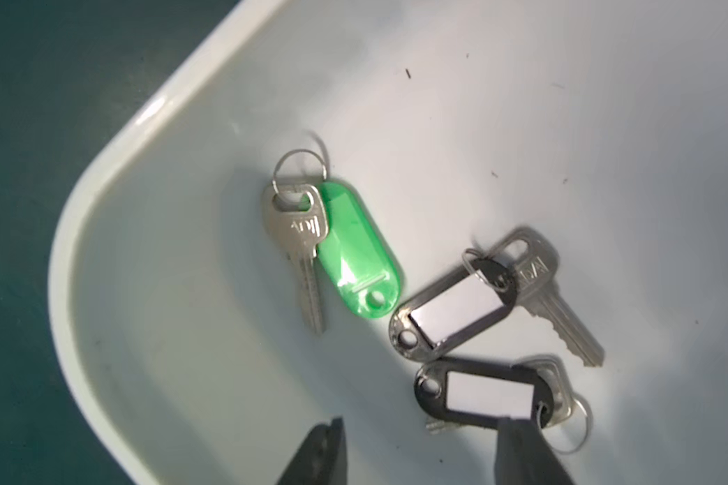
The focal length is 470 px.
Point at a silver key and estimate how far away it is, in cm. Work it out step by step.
Pixel: (298, 231)
Endpoints: (288, 184), (318, 334)
Span in pixels = sqrt((318 - 288)^2 + (334 - 184)^2) = 153 px
True span: about 5.1 cm
Distance from the camera = focal length * true span / span in pixels = 470 * 5.1 / 153 = 15.7 cm
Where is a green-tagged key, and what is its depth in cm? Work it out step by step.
Pixel: (354, 259)
Endpoints: (325, 207), (386, 314)
Span in pixels = sqrt((386 - 325)^2 + (314 - 207)^2) = 123 px
True span: about 4.1 cm
Distance from the camera = focal length * true span / span in pixels = 470 * 4.1 / 123 = 15.7 cm
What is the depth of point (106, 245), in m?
0.115
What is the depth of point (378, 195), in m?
0.159
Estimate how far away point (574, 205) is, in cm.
15.2
